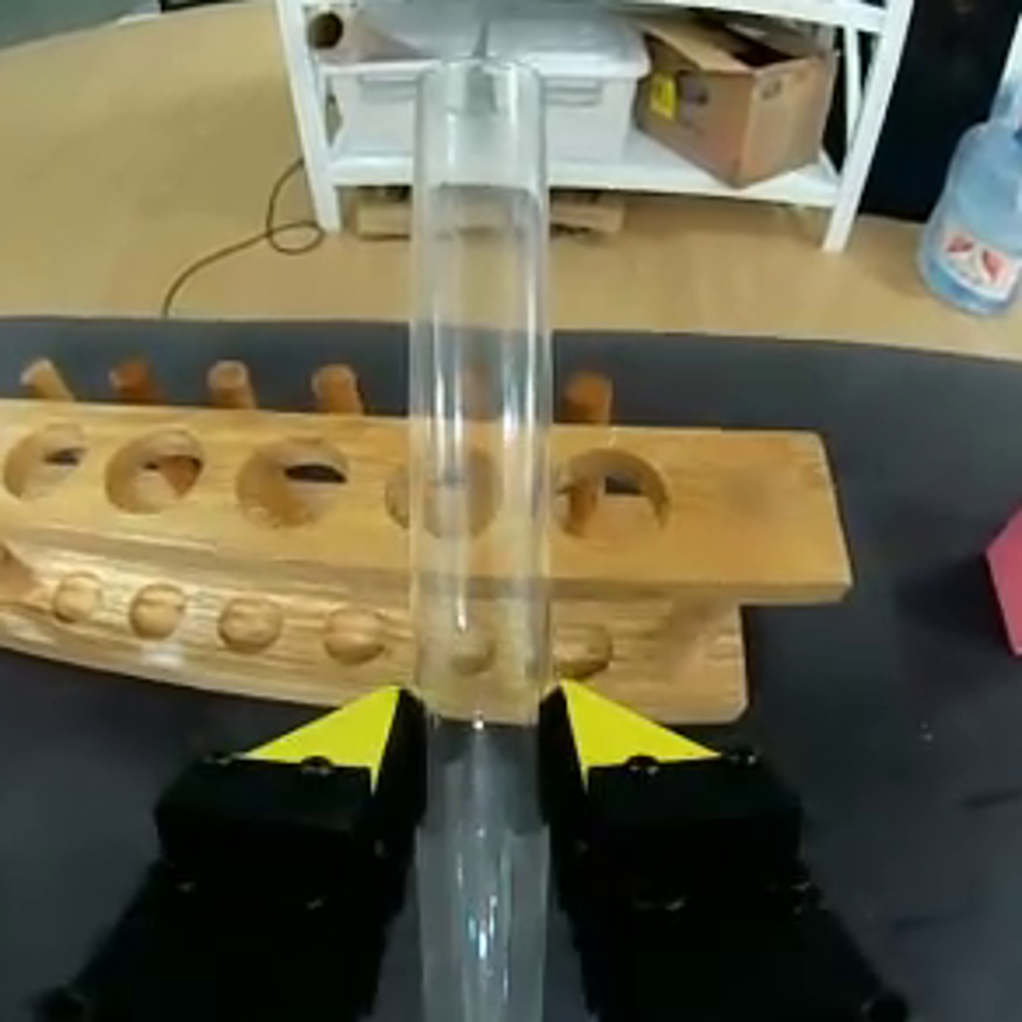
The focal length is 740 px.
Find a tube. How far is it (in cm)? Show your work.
Pixel: (477, 484)
Edge pixels: (415, 614), (548, 613)
Size in the image = √((548 - 415)² + (614 - 613)²) = 133 px
Actual size ≈ 1.9 cm
Distance = focal length × actual size / size in the image = 740 × 1.9 / 133 = 10.6 cm
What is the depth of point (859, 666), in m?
0.20
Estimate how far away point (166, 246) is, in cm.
160.9
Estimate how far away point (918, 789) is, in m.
0.17
